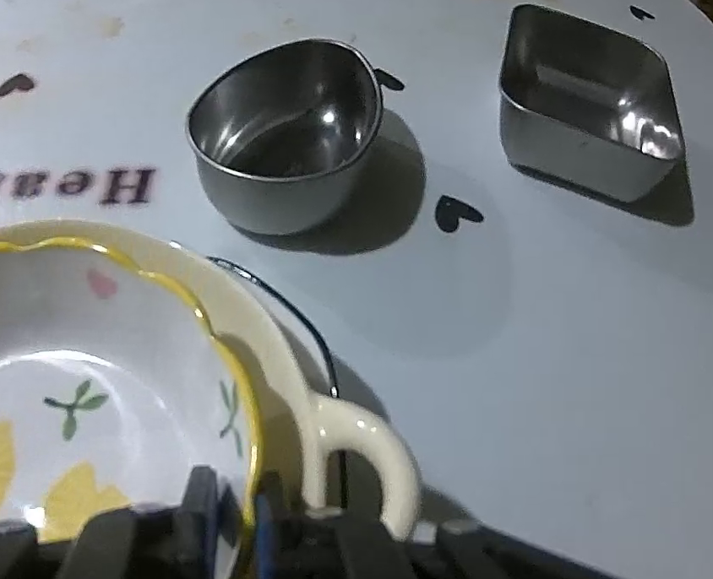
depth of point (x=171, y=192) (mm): 290
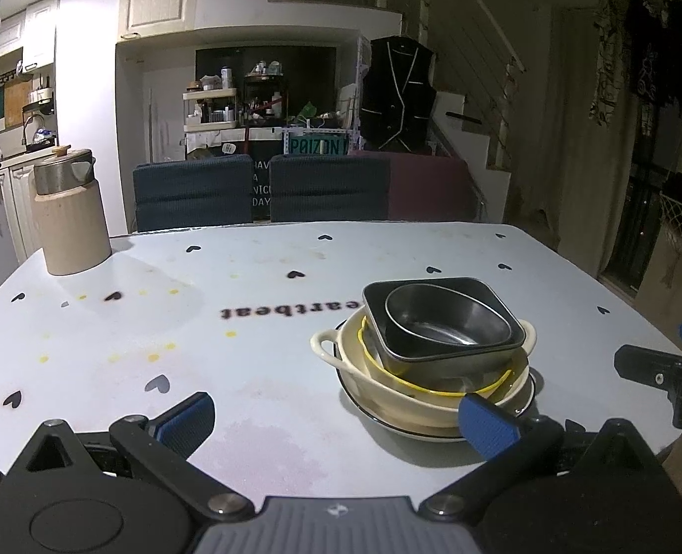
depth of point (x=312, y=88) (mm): 2242
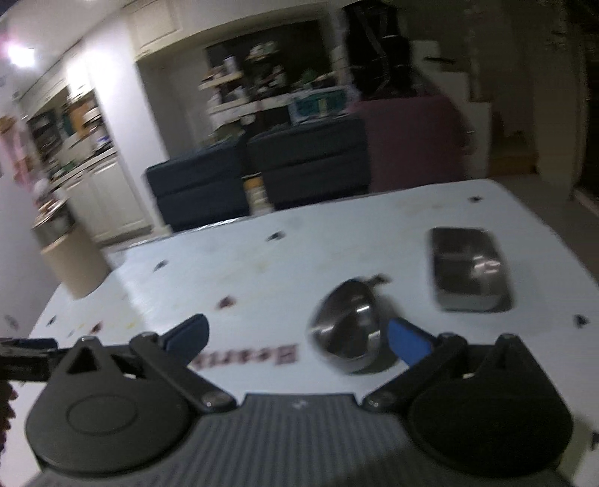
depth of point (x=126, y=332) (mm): 406
